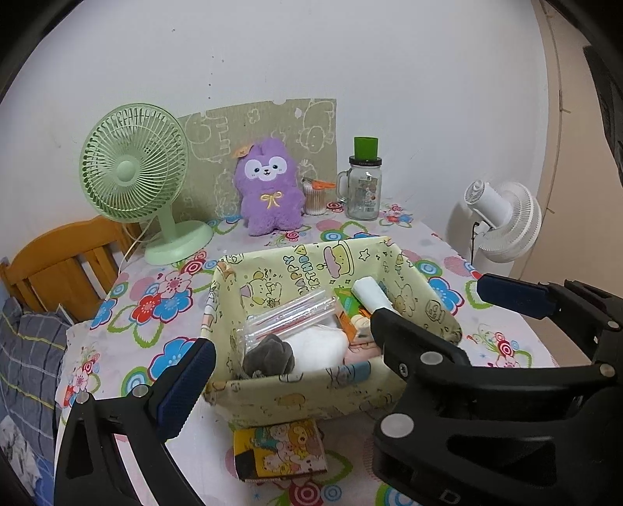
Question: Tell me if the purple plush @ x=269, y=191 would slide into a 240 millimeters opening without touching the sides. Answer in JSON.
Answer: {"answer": true}

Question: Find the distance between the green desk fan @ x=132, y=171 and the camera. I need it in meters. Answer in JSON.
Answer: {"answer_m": 0.273}

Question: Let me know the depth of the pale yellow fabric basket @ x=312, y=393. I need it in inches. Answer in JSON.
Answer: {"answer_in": 5.5}

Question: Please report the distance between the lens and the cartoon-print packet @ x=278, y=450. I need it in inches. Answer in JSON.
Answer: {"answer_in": 6.1}

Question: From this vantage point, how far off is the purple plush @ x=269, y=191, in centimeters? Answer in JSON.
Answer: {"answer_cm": 46.2}

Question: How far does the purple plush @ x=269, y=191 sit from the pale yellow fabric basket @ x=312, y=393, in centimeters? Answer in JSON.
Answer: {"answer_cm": 41.3}

